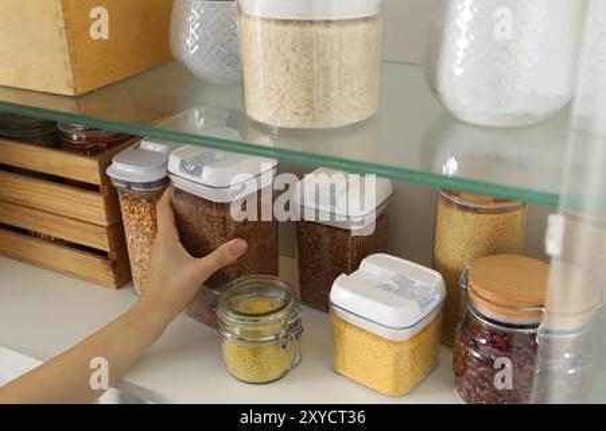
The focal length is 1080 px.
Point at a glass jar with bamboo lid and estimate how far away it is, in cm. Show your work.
Pixel: (472, 240)
Opposite edges: (442, 340), (492, 197)
Size in pixels = sqrt((492 - 442)^2 + (340 - 197)^2) = 151 px
Physical size: about 14.6 cm
Depth = focal length * physical size / size in pixels = 1080 * 14.6 / 151 = 104.4 cm
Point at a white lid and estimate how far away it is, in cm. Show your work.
Pixel: (389, 296)
Opposite edges: (330, 296), (445, 296)
Size in pixels = 445 - 330 = 115 px
Physical size: about 10.9 cm
Depth = focal length * physical size / size in pixels = 1080 * 10.9 / 115 = 102.4 cm
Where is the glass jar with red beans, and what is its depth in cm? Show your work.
Pixel: (500, 330)
Opposite edges: (488, 403), (512, 255)
Size in pixels = sqrt((512 - 488)^2 + (403 - 255)^2) = 150 px
Physical size: about 13.8 cm
Depth = focal length * physical size / size in pixels = 1080 * 13.8 / 150 = 99.4 cm
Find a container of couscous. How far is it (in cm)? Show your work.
Pixel: (387, 323)
Opposite edges: (381, 392), (392, 256)
Size in pixels = sqrt((392 - 381)^2 + (392 - 256)^2) = 136 px
Physical size: about 13.1 cm
Depth = focal length * physical size / size in pixels = 1080 * 13.1 / 136 = 104.0 cm
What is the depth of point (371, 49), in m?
0.932
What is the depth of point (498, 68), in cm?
89.5
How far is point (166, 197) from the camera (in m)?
1.129
